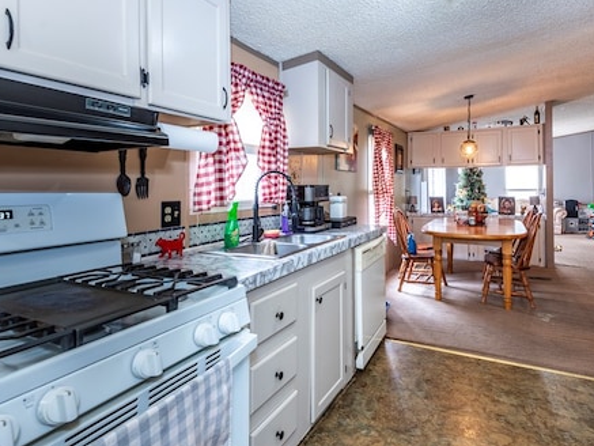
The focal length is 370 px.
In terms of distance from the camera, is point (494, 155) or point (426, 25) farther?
point (494, 155)

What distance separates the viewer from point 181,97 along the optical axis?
1.53 m

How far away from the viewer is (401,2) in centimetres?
202

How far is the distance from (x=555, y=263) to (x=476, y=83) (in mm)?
3350

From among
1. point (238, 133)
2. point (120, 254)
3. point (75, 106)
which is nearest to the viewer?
point (75, 106)

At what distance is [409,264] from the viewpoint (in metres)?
4.45

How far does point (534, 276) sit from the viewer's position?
4.69m

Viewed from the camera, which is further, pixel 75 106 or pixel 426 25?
pixel 426 25

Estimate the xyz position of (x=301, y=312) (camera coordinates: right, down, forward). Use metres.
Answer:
(0.03, 0.40, 1.72)

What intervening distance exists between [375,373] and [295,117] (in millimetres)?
1829

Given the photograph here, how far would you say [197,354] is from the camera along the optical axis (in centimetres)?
106

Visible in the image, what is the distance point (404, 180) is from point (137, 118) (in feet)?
18.1

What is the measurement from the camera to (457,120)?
231 inches

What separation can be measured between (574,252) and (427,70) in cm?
519

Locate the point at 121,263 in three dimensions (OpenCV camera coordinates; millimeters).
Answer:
(-651, 149, 1472)

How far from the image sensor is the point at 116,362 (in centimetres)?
85

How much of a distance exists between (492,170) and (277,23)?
910 cm

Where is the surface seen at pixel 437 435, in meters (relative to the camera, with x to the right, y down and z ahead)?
(0.69, 1.04, 1.81)

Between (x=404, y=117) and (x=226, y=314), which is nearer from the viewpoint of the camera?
(x=226, y=314)

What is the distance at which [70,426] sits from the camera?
77 centimetres

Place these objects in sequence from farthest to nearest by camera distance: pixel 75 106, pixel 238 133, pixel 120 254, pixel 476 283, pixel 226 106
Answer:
pixel 476 283 > pixel 238 133 > pixel 226 106 > pixel 120 254 > pixel 75 106

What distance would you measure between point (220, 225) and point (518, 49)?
280 centimetres

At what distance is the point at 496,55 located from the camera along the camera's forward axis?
9.89 feet
